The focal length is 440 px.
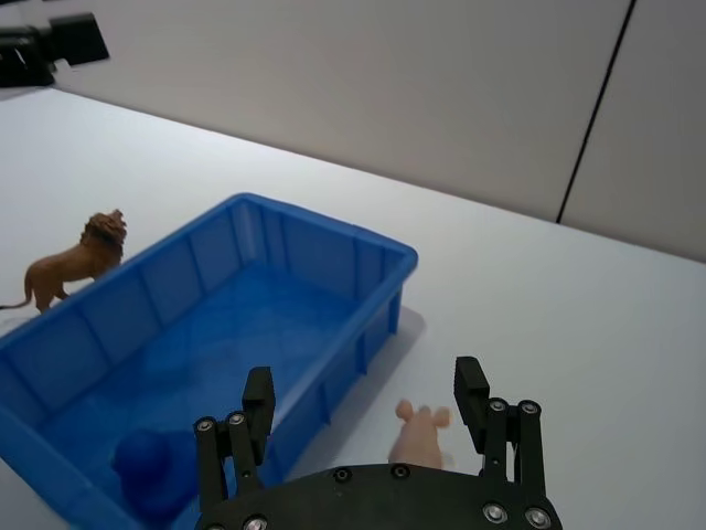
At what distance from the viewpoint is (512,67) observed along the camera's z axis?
42.5cm

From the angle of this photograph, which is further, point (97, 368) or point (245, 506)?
point (97, 368)

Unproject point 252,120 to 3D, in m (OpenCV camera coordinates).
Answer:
(-0.144, -0.211, 0.631)

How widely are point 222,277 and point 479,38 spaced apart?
0.34m

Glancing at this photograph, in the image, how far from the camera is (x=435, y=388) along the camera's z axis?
12.35 inches

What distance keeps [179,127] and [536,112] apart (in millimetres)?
523

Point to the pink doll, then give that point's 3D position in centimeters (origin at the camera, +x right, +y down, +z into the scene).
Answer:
(419, 440), at (3.7, 9.4, 23.2)

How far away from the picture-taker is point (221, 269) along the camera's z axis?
1.276 feet

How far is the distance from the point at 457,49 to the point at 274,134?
0.945 feet

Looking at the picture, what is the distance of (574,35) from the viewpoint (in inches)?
15.14

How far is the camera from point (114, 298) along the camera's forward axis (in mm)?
305

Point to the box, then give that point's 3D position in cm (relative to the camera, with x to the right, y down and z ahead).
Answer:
(320, 221), at (-2.5, -3.6, 35.1)

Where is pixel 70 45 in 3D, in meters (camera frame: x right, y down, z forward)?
(-0.125, -0.098, 0.192)

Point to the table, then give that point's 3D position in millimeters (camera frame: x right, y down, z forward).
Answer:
[530,288], at (163, 21, 396)

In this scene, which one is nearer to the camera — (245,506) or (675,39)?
(245,506)

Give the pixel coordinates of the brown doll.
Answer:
(74, 261)

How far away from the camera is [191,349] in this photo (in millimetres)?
338

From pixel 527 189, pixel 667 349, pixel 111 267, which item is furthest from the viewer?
pixel 527 189

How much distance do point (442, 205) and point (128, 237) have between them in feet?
1.15

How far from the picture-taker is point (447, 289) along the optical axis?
0.40m

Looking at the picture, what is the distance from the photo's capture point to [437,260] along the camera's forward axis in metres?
0.43
